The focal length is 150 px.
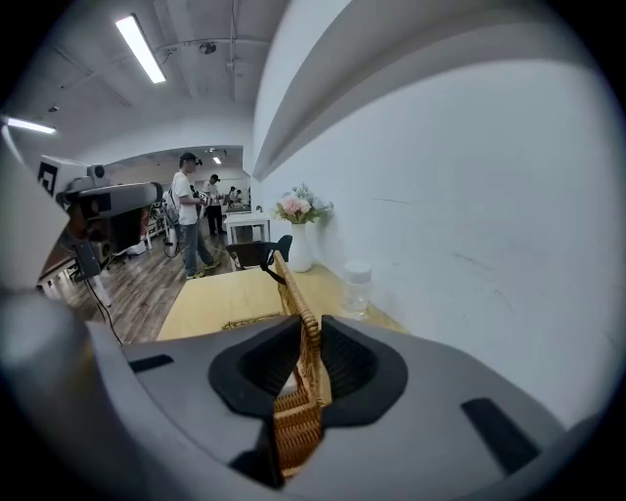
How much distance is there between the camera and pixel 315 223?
0.697 metres

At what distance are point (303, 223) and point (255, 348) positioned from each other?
20.73 inches

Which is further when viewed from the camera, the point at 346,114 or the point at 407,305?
the point at 346,114

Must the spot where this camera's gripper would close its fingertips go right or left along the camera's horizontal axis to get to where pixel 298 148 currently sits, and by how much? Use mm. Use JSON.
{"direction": "left", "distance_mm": 80}

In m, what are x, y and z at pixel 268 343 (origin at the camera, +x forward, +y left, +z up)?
(0.071, 0.025, -0.054)

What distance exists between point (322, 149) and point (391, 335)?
0.678 m

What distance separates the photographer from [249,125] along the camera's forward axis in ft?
7.889

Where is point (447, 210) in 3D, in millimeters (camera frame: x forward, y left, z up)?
(211, -244, 65)

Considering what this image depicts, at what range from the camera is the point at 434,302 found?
24.3 cm

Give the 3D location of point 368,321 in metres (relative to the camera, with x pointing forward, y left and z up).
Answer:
(0.344, -0.141, -0.194)

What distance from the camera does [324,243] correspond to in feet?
2.102

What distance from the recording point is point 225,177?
150.48 inches

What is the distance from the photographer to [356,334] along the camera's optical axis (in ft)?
0.249

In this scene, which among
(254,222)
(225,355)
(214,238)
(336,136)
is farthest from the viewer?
(214,238)

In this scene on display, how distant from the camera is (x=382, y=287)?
37.1 centimetres

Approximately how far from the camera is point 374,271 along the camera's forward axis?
398 mm

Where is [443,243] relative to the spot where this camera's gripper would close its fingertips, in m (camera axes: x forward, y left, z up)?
(0.118, -0.251, 0.059)

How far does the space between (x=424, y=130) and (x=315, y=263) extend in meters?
0.615

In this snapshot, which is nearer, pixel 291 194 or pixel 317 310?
pixel 317 310

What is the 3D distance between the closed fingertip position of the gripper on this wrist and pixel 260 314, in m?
0.340

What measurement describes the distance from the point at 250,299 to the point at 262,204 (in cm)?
234.9

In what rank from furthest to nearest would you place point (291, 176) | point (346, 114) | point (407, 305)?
point (291, 176) > point (346, 114) > point (407, 305)

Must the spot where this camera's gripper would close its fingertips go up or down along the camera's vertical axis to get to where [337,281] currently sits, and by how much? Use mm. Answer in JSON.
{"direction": "down", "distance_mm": 79}

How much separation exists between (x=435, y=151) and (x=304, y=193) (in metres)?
0.451

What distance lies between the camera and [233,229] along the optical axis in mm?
1876

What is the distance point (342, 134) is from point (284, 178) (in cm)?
78.5

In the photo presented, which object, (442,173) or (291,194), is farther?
(291,194)
